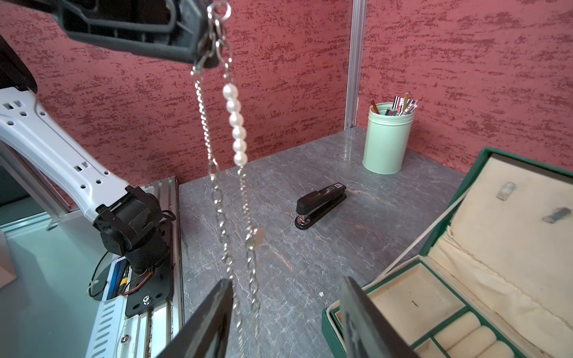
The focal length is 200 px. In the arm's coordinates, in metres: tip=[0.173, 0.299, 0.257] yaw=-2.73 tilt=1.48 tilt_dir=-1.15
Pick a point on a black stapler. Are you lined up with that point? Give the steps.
Black stapler: at (317, 203)
Spot straight below the gripper: below the image
Offset right in the image ≈ 0.051 m
Offset up in the image ≈ 0.285 m
Image right, in the arm's axes = (cos(yaw), sin(yaw)) = (cos(-2.73), sin(-2.73)) = (-0.916, -0.400)
Image up, in the arm's axes = (-sin(yaw), cos(yaw)) = (0.400, -0.916)
Move = offset right · image right + offset up · image up = 0.051 · (-0.916, -0.400) + 0.285 · (0.400, -0.916) = (0.067, -0.281) m
Goal = tip + move = (0.173, 0.299) + (0.067, -0.281) = (0.240, 0.018) m
Length of the move = √(0.067² + (-0.281)²) = 0.289 m
Lined up (within 0.02 m)? 0.289 ≥ 0.02, so no
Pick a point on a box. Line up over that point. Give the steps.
Box: at (476, 299)
Spot straight below the gripper: below the image
Offset right in the image ≈ 0.223 m
Offset up in the image ≈ 0.086 m
Image right, in the arm's axes = (cos(yaw), sin(yaw)) = (cos(-2.73), sin(-2.73)) = (-0.916, -0.400)
Image up, in the arm's axes = (-sin(yaw), cos(yaw)) = (0.400, -0.916)
Move = offset right · image right + offset up · image up = 0.223 · (-0.916, -0.400) + 0.086 · (0.400, -0.916) = (-0.170, -0.168) m
Goal = tip + move = (0.173, 0.299) + (-0.170, -0.168) = (0.003, 0.131) m
Length of the move = √((-0.170)² + (-0.168)²) = 0.239 m
Lined up before the move (within 0.02 m)? 0.239 ≥ 0.02, so no
